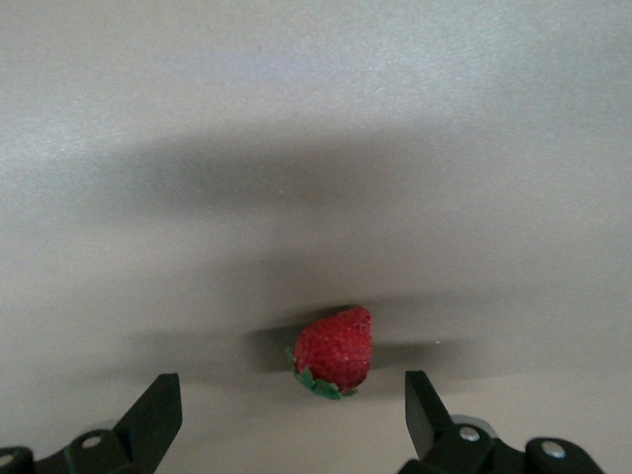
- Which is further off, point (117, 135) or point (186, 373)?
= point (186, 373)
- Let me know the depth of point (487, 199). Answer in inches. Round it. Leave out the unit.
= 6
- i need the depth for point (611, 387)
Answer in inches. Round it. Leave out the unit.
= 6
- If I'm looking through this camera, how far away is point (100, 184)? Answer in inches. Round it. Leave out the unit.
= 6
